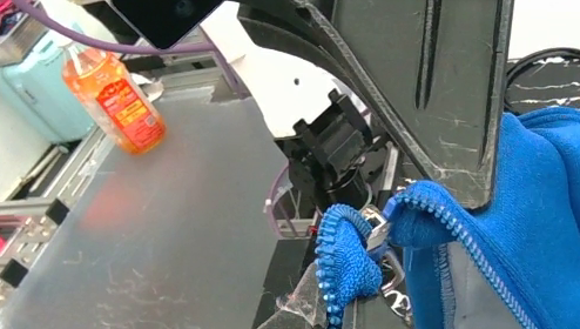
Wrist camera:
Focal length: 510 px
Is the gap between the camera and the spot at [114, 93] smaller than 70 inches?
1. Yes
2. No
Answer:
1
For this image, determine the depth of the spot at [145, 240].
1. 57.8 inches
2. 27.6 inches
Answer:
2
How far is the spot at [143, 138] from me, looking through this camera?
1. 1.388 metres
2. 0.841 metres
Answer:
2
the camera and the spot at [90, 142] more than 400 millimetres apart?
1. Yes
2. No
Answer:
1
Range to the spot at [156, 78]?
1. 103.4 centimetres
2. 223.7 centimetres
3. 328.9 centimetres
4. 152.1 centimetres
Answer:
1
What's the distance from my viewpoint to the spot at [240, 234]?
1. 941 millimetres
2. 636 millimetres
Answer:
2
